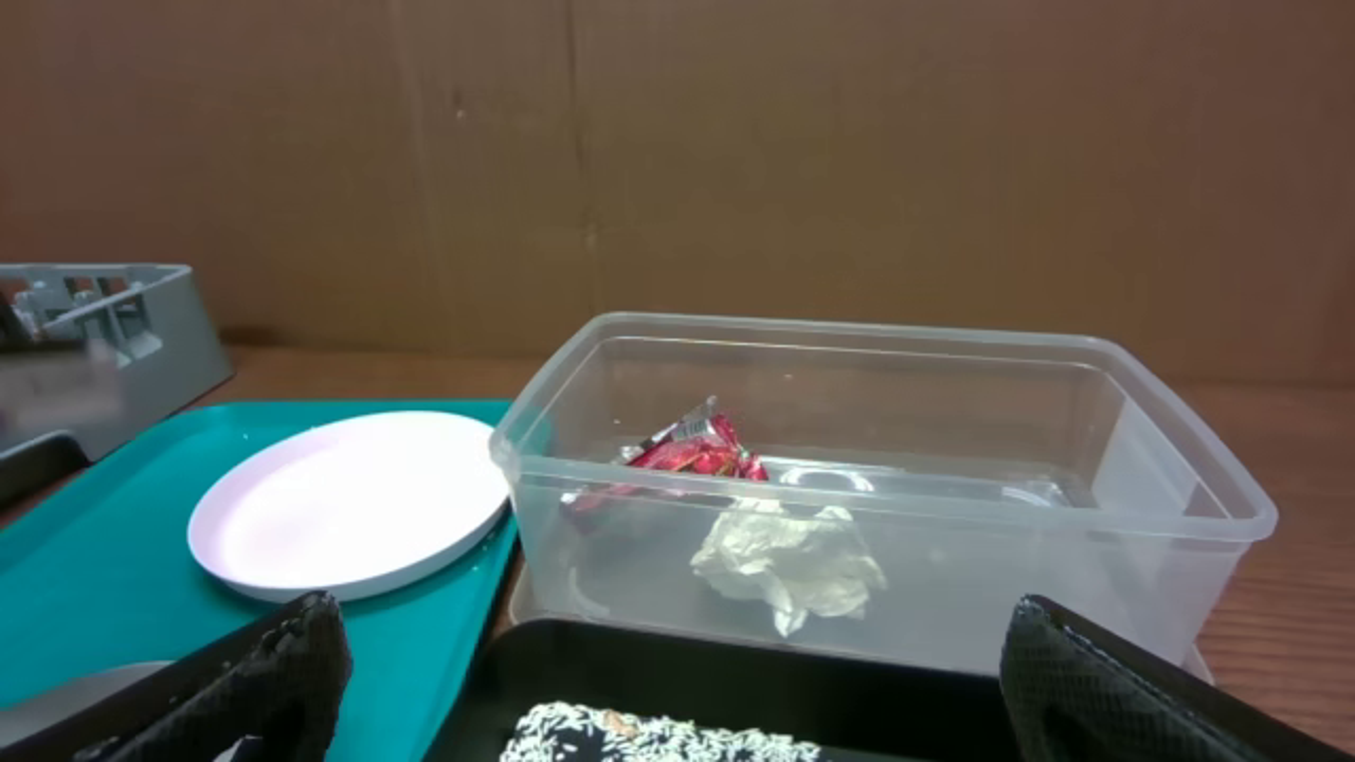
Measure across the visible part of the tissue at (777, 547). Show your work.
Physical size: about 7.7 cm
Opposite edges: (725, 512), (865, 608)
Size in pixels = sqrt((865 - 725)^2 + (608 - 512)^2) = 170 px
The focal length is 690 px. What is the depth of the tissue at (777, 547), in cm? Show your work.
Distance from the camera = focal length * physical size / size in pixels = 690 * 7.7 / 170 = 31.3 cm
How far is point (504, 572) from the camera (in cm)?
36.9
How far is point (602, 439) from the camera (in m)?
0.453
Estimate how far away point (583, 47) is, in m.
0.534
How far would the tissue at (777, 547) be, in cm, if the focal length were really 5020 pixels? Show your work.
Distance from the camera = focal length * physical size / size in pixels = 5020 * 7.7 / 170 = 227.4 cm
